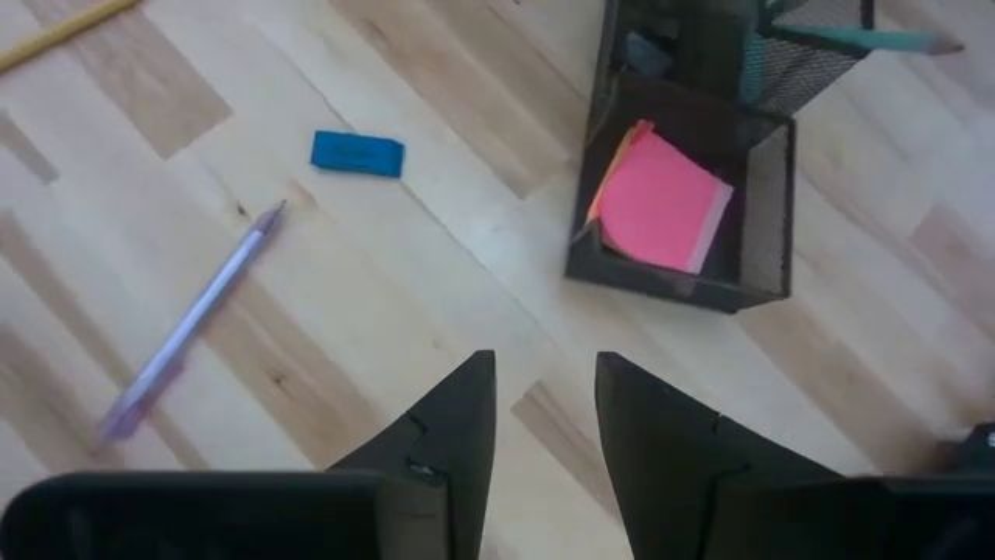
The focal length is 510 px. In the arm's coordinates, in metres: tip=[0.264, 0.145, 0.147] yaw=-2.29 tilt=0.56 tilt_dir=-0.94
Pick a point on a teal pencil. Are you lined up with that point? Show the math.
Teal pencil: at (846, 38)
Going straight down, the gripper lands at: (477, 375)
Error right in the image ≈ 0.158 m
Error up in the image ≈ 0.149 m
Image right, in the arm's axes = (cos(yaw), sin(yaw)) = (cos(-2.29), sin(-2.29)) = (-0.659, -0.752)
Image up, in the arm's axes = (-sin(yaw), cos(yaw)) = (0.752, -0.659)
Move = error right · image right + error up · image up = 0.158 · (-0.659, -0.752) + 0.149 · (0.752, -0.659) = (0.008, -0.217) m
Target = tip + move = (0.264, 0.145) + (0.008, -0.217) = (0.272, -0.072) m
Length of the move = √(0.008² + (-0.217)²) = 0.217 m
Lined up (within 0.02 m)? 0.217 ≥ 0.02, so no
